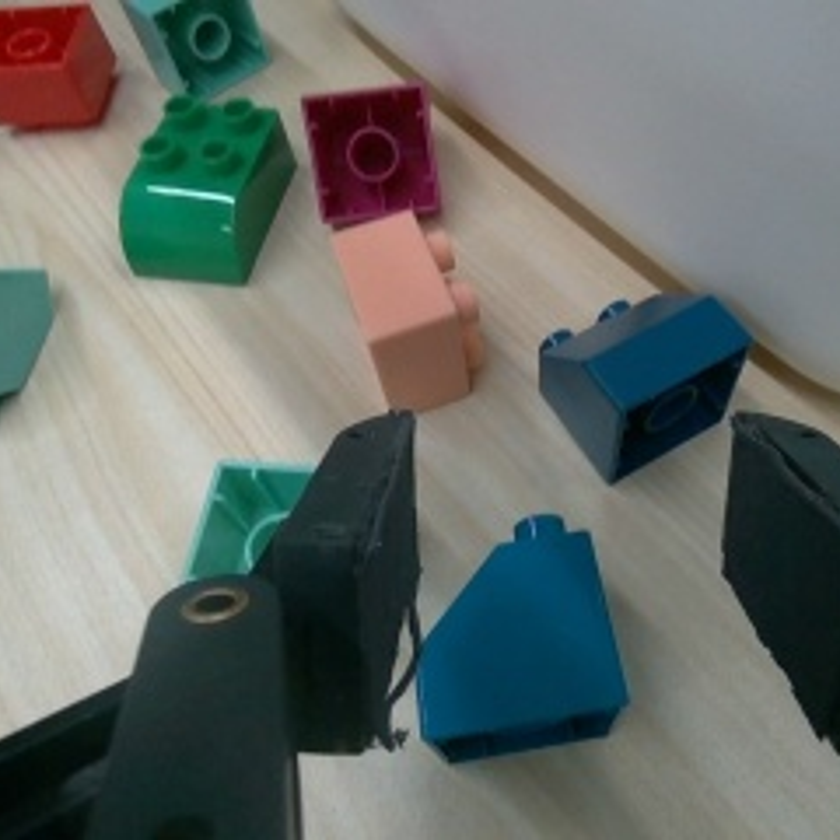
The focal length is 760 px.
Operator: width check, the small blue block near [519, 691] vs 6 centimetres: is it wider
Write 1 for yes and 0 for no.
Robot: 0
